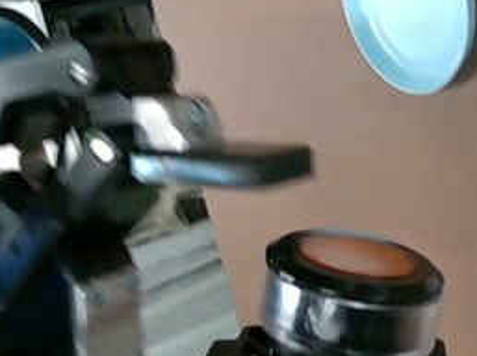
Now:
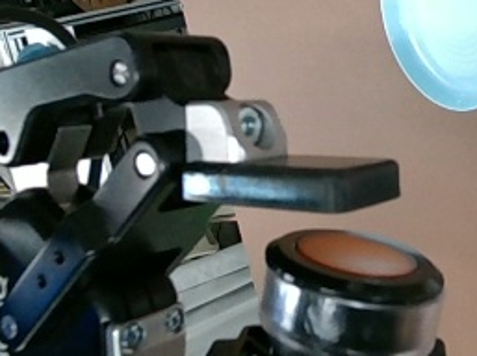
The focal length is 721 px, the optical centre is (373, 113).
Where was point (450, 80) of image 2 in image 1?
[407, 63]
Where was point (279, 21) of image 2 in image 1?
[243, 2]
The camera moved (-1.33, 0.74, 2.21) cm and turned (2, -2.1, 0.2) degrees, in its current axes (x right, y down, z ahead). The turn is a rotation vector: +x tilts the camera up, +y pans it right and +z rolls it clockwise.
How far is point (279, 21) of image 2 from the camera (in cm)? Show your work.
Match in image 1: (243, 2)
Lens distortion: small
With the camera's turn undone = (243, 2) rotated by (-2, 2.1, -0.2) degrees = (270, 29)
Parallax in x = 270 - 279 = -9 px, too small to triangulate
Estimated depth ≈ 95.2 cm
